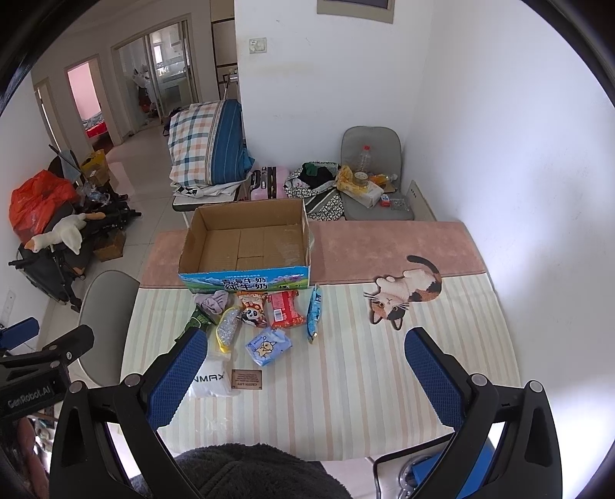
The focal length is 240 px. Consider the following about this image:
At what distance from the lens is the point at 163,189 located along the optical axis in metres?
2.182

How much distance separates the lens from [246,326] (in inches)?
26.53

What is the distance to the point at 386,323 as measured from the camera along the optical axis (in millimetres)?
693

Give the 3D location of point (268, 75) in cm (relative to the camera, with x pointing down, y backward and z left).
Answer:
(-94.9, -92.6, 18.9)

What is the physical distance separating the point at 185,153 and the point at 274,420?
145.4cm

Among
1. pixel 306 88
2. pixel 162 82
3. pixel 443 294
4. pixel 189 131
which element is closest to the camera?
pixel 443 294

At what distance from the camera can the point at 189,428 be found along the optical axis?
473mm

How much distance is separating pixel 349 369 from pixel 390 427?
217 millimetres

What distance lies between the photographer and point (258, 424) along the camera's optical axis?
510mm

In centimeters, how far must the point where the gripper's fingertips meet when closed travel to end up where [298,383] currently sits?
54.6

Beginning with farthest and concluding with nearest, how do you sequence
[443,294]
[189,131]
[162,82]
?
[162,82] → [189,131] → [443,294]

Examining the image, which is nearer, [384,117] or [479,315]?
[479,315]

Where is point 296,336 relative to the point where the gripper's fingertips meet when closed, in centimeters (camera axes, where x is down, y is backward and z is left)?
(18.3, -53.6, 2.9)

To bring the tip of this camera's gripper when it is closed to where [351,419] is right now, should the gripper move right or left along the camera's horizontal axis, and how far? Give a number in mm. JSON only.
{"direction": "right", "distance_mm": 123}

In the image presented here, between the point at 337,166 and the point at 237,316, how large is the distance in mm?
1125

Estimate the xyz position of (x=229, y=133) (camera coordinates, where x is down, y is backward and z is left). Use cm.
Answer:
(-79.0, -126.0, 47.3)

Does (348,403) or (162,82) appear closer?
(348,403)

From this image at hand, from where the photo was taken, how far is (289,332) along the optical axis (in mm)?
670

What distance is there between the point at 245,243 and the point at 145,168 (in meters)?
2.785

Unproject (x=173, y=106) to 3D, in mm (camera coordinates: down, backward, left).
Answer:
(-2896, -3215, 2485)

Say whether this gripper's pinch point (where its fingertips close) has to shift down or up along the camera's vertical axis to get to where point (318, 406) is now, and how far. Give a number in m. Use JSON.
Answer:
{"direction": "down", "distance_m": 0.355}

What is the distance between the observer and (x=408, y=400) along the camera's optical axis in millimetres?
550

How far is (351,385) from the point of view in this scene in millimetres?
583

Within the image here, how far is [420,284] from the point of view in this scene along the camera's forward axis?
0.751 metres

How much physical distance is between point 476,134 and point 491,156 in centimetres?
11.9

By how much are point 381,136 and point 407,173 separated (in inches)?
10.81
